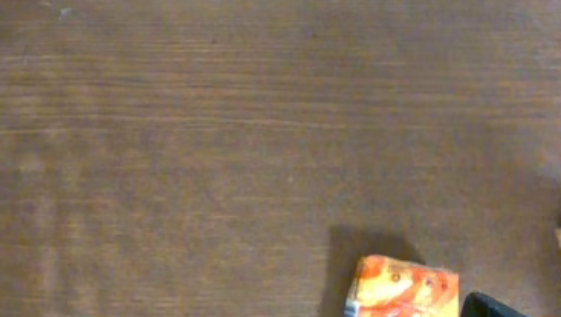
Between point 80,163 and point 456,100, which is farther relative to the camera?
point 456,100

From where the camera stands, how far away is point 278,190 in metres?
0.31

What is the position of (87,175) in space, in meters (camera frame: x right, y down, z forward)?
(-0.121, 0.011, 0.301)

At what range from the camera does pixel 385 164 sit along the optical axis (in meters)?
0.32

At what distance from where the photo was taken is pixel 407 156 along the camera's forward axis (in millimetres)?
327

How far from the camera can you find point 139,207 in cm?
30.0

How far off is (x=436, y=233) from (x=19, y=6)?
1.021ft

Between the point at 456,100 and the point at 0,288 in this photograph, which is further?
the point at 456,100

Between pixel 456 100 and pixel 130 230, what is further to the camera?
pixel 456 100

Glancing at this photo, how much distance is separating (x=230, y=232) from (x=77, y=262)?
0.10m

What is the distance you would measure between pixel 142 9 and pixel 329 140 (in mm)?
153

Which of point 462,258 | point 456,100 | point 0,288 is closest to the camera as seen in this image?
point 0,288

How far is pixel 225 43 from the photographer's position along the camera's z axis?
0.33 metres

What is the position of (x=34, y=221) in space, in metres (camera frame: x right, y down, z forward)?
(-0.152, 0.039, 0.291)

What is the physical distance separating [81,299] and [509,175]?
27.5 centimetres

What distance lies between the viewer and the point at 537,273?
32.1cm

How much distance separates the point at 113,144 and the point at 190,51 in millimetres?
80

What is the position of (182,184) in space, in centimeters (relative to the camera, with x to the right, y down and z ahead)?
(-6.2, 1.6, 30.6)

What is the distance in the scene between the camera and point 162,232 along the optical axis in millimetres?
299

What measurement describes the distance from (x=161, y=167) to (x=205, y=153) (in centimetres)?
2.9

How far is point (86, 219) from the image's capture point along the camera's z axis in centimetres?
29.5

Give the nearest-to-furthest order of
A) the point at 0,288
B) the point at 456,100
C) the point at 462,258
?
the point at 0,288 → the point at 462,258 → the point at 456,100

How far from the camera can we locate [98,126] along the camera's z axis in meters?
0.31
